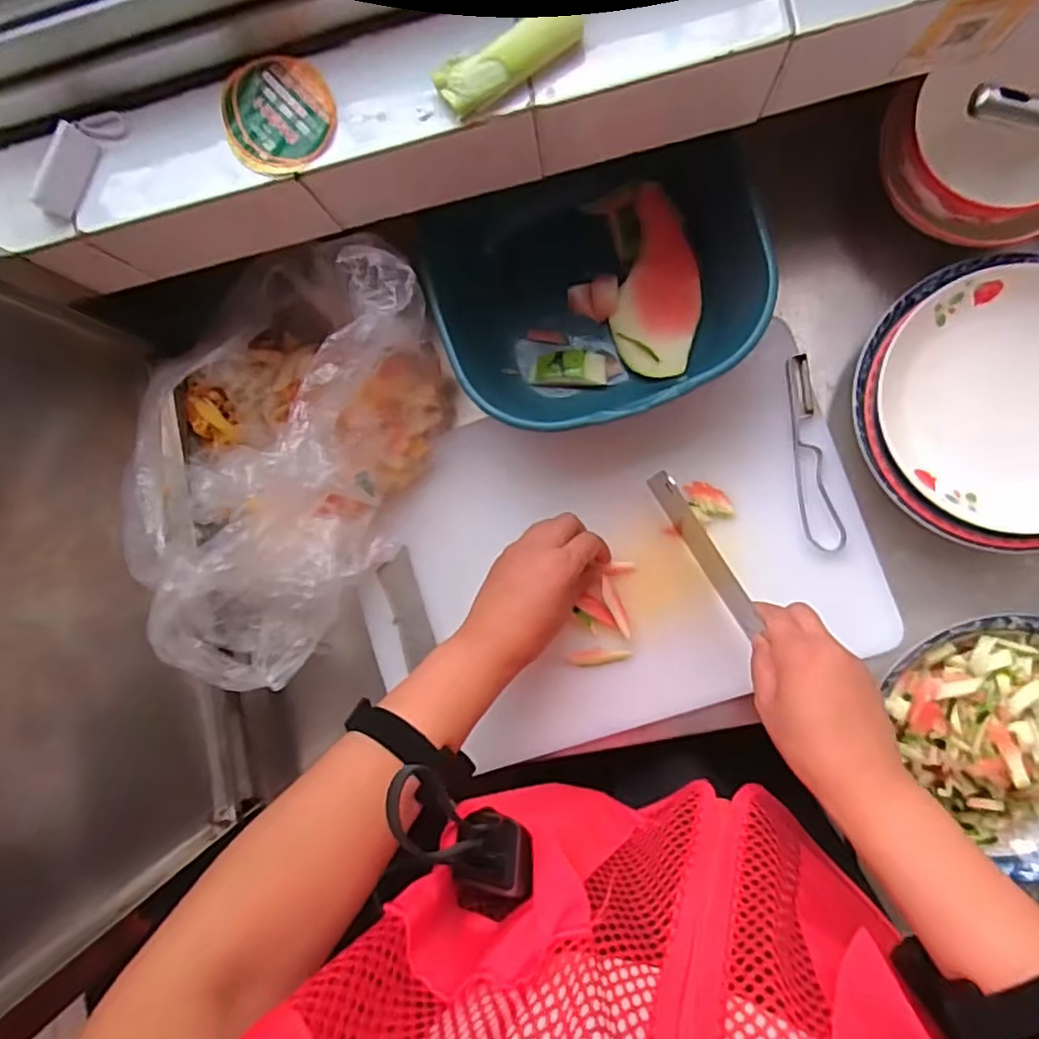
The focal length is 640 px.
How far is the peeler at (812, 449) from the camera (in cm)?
53.3
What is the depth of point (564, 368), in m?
0.546
